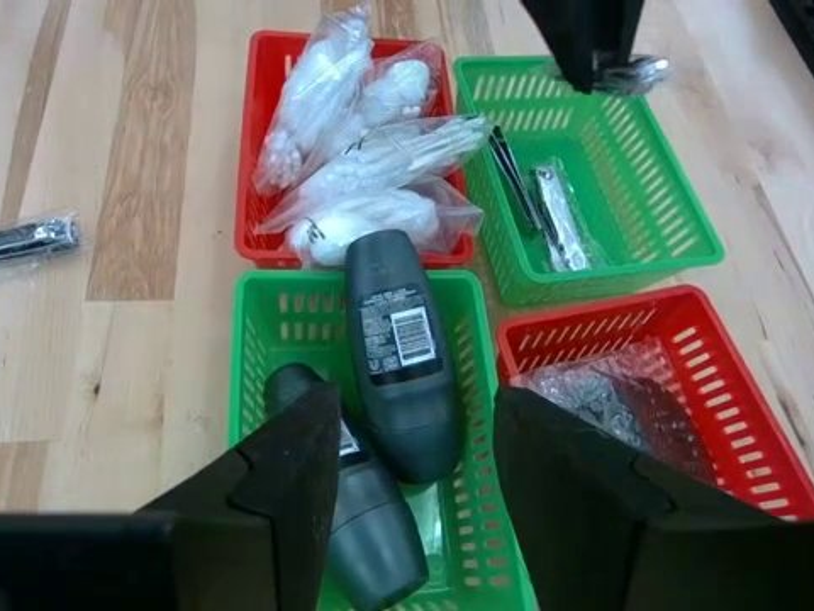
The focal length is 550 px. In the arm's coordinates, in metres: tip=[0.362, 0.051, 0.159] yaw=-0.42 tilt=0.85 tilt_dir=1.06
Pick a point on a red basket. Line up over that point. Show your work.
Red basket: pixel (275, 50)
Spot straight below the gripper: (355, 504)
Gap right in the image ≈ -0.051 m
Gap up in the image ≈ 0.250 m
Image right, in the arm's axes = (cos(yaw), sin(yaw)) = (cos(-0.42), sin(-0.42)) = (0.913, -0.408)
Image up, in the arm's axes = (-sin(yaw), cos(yaw)) = (0.408, 0.913)
Move = gap right * image right + gap up * image up = -0.051 * (0.913, -0.408) + 0.250 * (0.408, 0.913) = (0.055, 0.249) m
Target = tip + move = (0.362, 0.051) + (0.055, 0.249) = (0.417, 0.300) m
Distance to move = sqrt(0.055^2 + 0.249^2) = 0.255 m
Lined up already (within 0.02 m)? 0.255 >= 0.02, so no
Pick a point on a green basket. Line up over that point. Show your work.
Green basket: pixel (596, 129)
Spot straight below the gripper: (355, 504)
Gap right in the image ≈ 0.160 m
Gap up in the image ≈ 0.241 m
Image right, in the arm's axes = (cos(yaw), sin(yaw)) = (cos(-0.42), sin(-0.42)) = (0.913, -0.408)
Image up, in the arm's axes = (-sin(yaw), cos(yaw)) = (0.408, 0.913)
Move = gap right * image right + gap up * image up = 0.160 * (0.913, -0.408) + 0.241 * (0.408, 0.913) = (0.244, 0.155) m
Target = tip + move = (0.362, 0.051) + (0.244, 0.155) = (0.606, 0.206) m
Distance to move = sqrt(0.244^2 + 0.155^2) = 0.289 m
Lined up already (within 0.02 m)? 0.289 >= 0.02, so no
